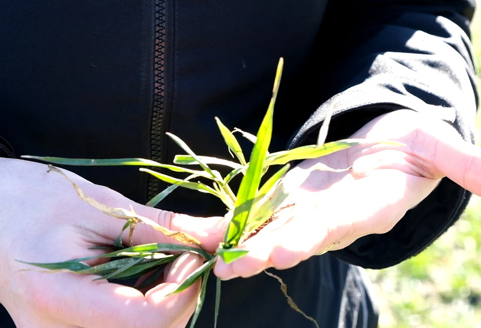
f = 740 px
Q1. Distance between the grass blade located at 253,171 and the surface at 202,115 please
(Unit: inches)
A1. 6.5 inches.

Q2. quick check: the surface at 107,108 or the surface at 4,198 closer to cam?
A2. The surface at 4,198.

Q3. Which of the two, the grass blade located at 253,171 or the surface at 202,115, is further from the camera?
A3. The surface at 202,115.

Q4. Estimate how far from the lens the surface at 105,30 is. (Unit: inches)
A4. 22.4 inches.

Q5. I'm wondering how far the surface at 107,108 is from the surface at 4,198. (Unit: inches)
A5. 5.3 inches.

